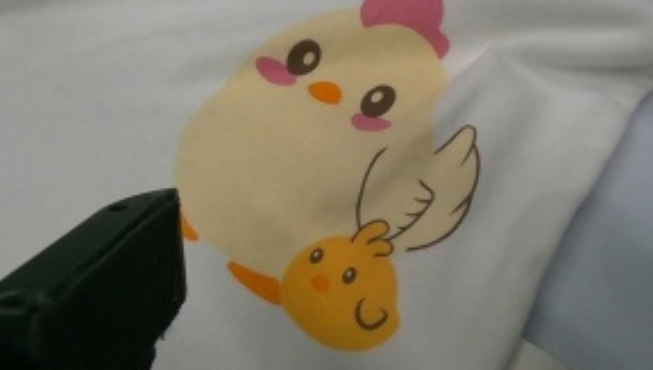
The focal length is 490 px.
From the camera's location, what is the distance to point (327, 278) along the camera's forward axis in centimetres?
12.8

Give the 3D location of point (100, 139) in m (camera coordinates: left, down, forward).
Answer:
(0.072, -0.015, 0.166)

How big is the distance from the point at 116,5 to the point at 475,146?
15.0cm

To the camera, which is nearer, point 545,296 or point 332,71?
point 545,296

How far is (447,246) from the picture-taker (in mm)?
125

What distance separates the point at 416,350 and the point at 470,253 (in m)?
0.028

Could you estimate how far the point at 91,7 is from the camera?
7.85 inches

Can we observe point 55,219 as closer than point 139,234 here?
No

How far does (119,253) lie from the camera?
7.1 cm

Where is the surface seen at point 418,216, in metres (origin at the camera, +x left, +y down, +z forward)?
(-0.025, 0.008, 0.131)

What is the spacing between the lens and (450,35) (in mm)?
160

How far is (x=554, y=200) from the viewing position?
0.410 feet

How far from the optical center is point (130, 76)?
17.8 centimetres

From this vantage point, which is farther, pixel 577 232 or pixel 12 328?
pixel 577 232

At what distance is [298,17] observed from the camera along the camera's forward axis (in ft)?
0.584

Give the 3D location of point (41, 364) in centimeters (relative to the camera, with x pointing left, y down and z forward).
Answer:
(3.1, 2.0, 5.8)

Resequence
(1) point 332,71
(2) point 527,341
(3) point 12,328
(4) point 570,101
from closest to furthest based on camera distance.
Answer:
(3) point 12,328 → (2) point 527,341 → (4) point 570,101 → (1) point 332,71

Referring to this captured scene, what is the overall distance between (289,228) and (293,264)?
1.1 centimetres

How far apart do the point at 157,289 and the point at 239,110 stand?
9.0 centimetres

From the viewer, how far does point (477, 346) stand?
11.2 centimetres

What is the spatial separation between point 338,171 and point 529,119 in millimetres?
58

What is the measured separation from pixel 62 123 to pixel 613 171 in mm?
173

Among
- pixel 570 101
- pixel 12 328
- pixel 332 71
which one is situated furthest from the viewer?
pixel 332 71
